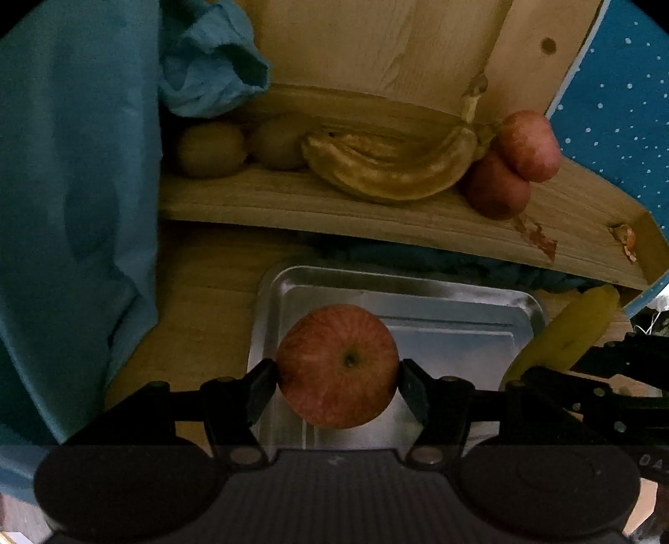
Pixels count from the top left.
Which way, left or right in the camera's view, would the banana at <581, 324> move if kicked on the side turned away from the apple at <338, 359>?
left
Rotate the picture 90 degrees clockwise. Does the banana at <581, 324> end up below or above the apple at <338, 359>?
below
